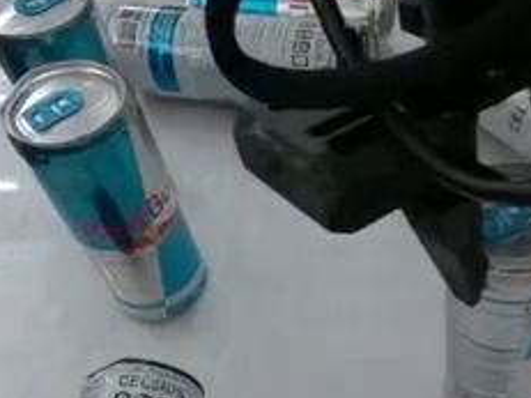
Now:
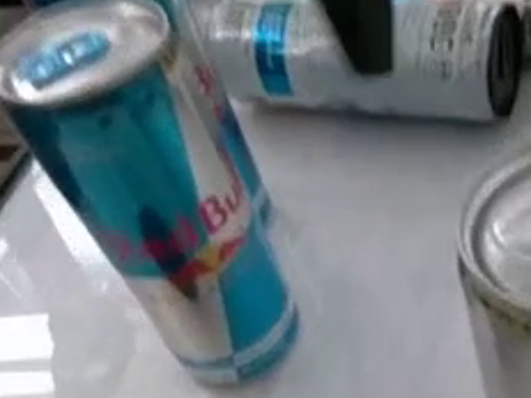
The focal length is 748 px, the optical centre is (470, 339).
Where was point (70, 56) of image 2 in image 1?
[58, 109]
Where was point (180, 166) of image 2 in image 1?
[135, 178]
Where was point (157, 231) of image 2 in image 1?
[115, 220]
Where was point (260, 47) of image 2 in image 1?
[152, 52]
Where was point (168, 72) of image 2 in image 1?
[127, 120]
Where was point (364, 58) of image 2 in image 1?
moved
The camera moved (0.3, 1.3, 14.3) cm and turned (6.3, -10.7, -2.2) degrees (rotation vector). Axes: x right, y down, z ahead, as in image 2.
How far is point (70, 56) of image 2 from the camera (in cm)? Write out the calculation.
In image 1: (58, 109)
Lens distortion: small
Without the rotation = (58, 109) rotated by (-6.3, 10.7, 2.2) degrees = (239, 199)
Parallax in x = 239 - 70 = 169 px
Pixels from centre = 239 - 470 = -231 px
Depth = (focal length × move right - pixels from centre × move ahead) / parallax = (748 × 0.3 - (-231) × 14.3) / 169 = (224.4 - (-3303.3)) / 169 = 3527.7 / 169 = 20.9 cm
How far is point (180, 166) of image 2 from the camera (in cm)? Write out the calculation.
In image 1: (135, 178)
Lens distortion: small
Without the rotation = (135, 178) rotated by (-6.3, 10.7, 2.2) degrees = (300, 261)
Parallax in x = 300 - 180 = 120 px
Pixels from centre = 300 - 470 = -170 px
Depth = (focal length × move right - pixels from centre × move ahead) / parallax = (748 × 0.3 - (-170) × 14.3) / 120 = (224.4 - (-2431)) / 120 = 2655.4 / 120 = 22.1 cm
